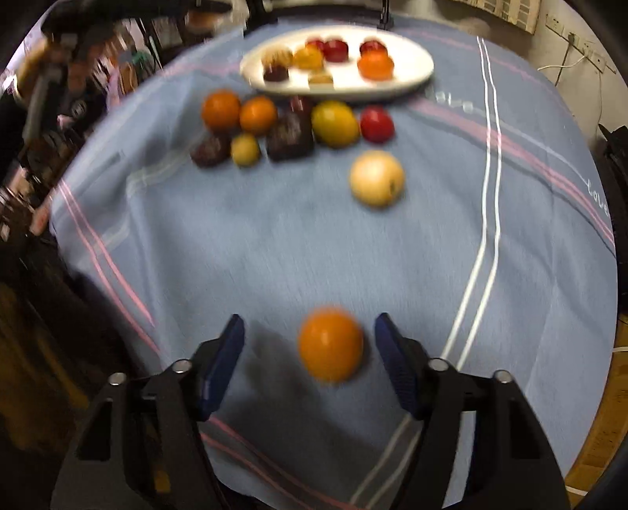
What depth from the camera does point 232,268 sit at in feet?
0.52

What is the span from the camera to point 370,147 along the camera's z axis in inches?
7.39

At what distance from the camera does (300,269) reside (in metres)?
0.15

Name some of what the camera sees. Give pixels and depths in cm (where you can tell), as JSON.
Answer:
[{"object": "small orange", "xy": [331, 344], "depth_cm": 10.9}, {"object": "pale yellow fruit", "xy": [377, 179], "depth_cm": 14.5}, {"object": "plate", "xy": [412, 75]}]

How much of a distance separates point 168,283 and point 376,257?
153mm

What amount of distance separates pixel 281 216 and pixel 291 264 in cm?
3.8

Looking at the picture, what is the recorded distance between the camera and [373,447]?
10.5cm

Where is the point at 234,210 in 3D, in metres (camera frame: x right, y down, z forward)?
(-0.060, -0.036, 0.179)

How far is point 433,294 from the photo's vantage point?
5.34 inches

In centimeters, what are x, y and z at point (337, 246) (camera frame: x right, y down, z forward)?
(1.7, -0.6, 15.7)

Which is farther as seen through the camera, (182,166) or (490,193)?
(182,166)

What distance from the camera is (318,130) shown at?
0.17m

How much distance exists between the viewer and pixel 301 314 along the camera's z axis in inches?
5.61

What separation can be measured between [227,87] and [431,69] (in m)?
0.27

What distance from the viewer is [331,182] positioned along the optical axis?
177mm

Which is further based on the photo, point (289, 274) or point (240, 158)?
point (240, 158)

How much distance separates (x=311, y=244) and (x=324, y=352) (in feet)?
0.24

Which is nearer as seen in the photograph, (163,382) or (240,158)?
(163,382)
